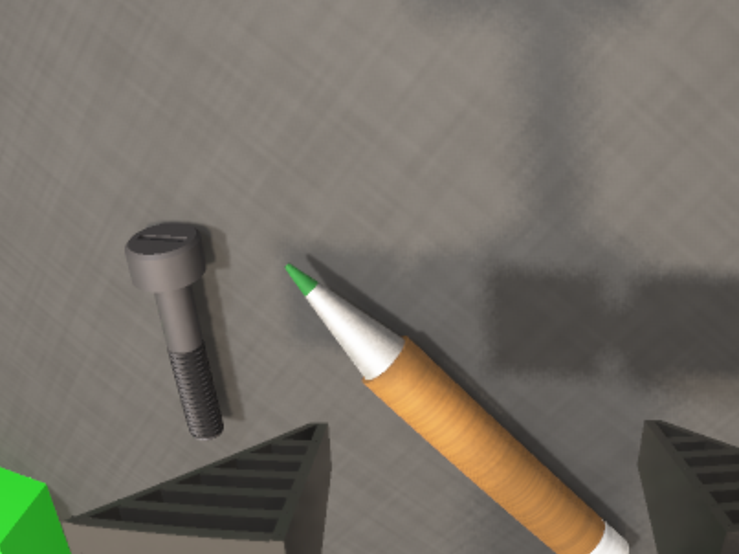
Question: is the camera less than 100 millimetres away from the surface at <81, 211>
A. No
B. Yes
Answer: A.

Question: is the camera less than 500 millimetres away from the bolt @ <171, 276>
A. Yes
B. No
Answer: A.

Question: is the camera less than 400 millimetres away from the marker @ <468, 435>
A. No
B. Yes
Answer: B.

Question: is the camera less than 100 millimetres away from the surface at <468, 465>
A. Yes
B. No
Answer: B.

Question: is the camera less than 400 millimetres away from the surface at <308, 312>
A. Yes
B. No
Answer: A.

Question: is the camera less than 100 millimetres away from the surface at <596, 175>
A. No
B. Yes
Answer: A.

